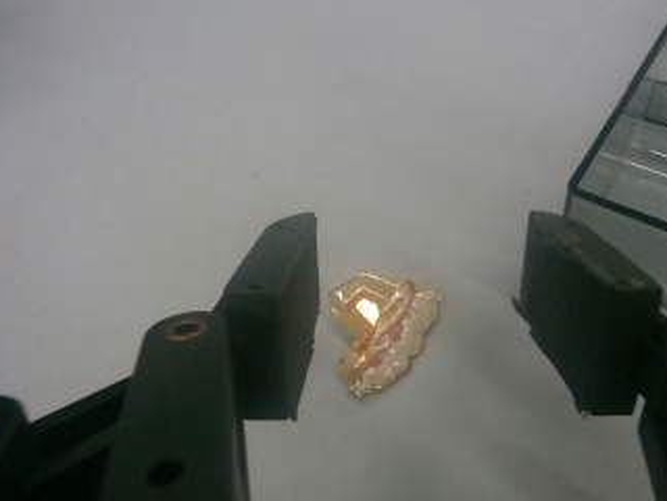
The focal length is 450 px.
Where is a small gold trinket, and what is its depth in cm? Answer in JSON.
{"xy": [384, 309], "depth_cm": 13.4}
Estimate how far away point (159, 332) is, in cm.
7.0
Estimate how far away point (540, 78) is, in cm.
17.4
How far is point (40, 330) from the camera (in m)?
0.166
